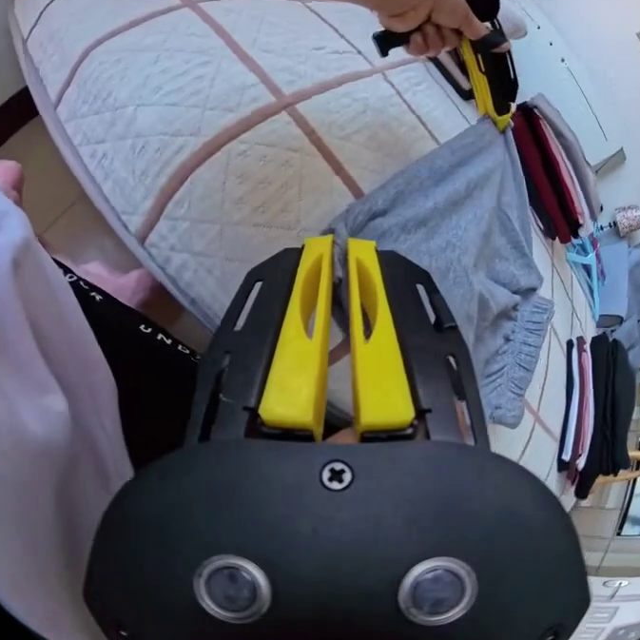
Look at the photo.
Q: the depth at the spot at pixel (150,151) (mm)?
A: About 148 mm from the camera.
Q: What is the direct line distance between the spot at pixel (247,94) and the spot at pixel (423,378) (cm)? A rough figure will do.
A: My estimate is 24 cm.
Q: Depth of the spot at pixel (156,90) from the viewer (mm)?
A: Close to 134 mm.
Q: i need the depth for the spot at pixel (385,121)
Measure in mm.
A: It's 230 mm away.
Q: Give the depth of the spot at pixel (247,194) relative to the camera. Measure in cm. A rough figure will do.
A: Its depth is about 17 cm.
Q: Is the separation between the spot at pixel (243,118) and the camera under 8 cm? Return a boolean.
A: false
